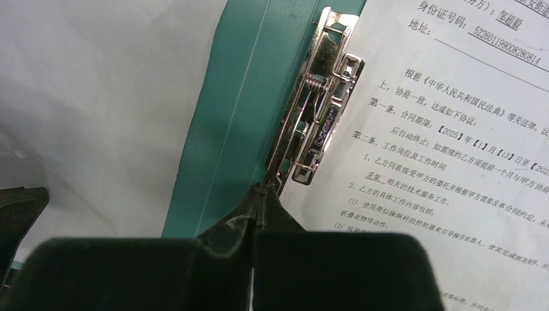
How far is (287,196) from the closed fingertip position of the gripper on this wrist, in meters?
0.01

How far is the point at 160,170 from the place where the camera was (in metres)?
0.15

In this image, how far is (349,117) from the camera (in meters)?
0.14

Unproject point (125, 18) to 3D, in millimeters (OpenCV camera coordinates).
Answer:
(-65, -61, 121)

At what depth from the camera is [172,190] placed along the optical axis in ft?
0.51

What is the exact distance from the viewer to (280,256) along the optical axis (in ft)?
0.10

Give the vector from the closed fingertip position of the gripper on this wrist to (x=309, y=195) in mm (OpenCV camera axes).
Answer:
(27, 2, 3)

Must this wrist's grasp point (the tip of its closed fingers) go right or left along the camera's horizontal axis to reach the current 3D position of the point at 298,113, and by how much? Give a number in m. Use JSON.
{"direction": "right", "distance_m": 0.019}

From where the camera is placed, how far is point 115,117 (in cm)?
13.8

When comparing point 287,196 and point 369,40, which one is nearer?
point 369,40

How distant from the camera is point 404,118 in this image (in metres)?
0.14

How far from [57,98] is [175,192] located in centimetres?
7.3

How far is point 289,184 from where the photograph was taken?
0.15 metres

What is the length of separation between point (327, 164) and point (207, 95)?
0.07 metres

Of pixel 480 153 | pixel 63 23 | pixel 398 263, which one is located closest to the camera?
pixel 398 263

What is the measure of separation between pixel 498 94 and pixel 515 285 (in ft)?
0.44

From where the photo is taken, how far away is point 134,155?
0.479ft

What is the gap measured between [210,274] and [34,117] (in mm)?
150

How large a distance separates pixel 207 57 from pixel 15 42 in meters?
0.09

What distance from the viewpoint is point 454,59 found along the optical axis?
0.419 ft

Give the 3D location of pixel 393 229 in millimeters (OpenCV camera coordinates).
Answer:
(70, 42, 164)

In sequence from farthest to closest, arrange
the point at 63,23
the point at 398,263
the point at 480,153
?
the point at 480,153
the point at 63,23
the point at 398,263

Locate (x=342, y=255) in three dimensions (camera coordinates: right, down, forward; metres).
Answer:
(0.008, 0.011, 0.032)

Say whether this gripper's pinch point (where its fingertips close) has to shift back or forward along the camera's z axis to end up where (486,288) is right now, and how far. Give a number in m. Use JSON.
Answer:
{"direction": "forward", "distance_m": 0.035}

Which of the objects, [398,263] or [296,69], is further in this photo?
[296,69]

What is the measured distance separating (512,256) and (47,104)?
0.28 metres

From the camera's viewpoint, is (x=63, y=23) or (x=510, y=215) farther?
(x=510, y=215)
